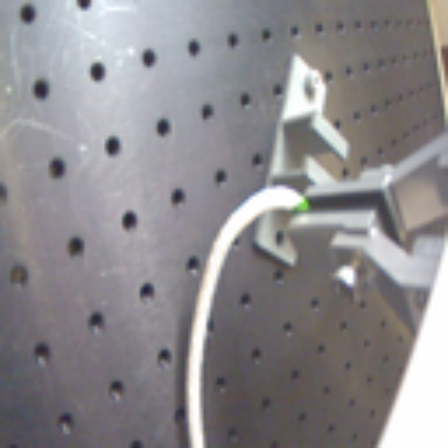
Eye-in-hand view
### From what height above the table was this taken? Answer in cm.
14.6

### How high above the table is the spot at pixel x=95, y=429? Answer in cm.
0.0

